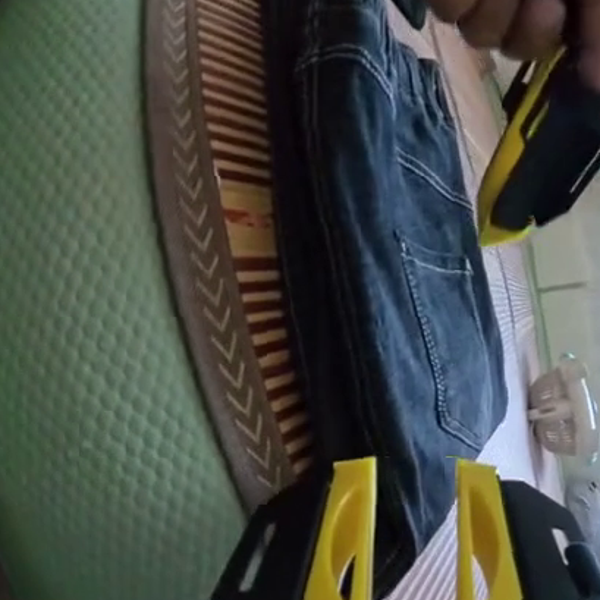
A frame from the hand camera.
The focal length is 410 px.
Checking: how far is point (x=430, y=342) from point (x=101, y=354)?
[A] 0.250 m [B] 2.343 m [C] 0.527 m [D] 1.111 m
[A]
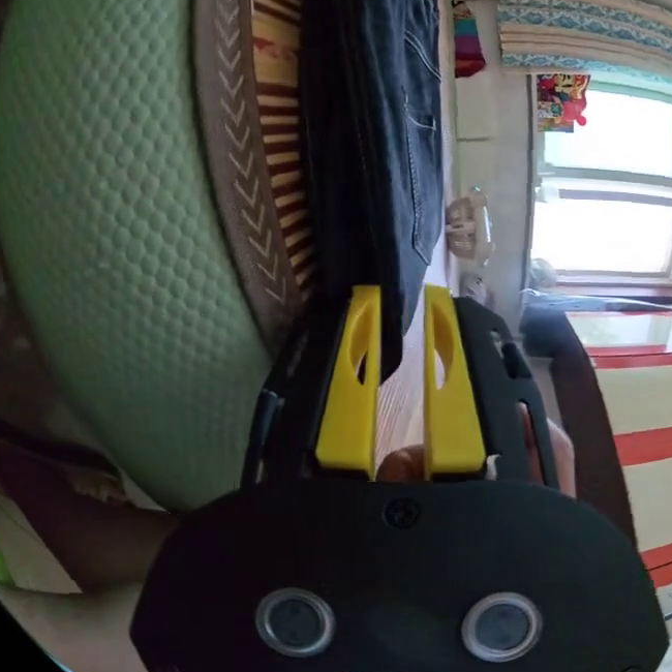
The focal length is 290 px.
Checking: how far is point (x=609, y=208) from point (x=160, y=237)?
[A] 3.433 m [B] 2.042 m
[A]
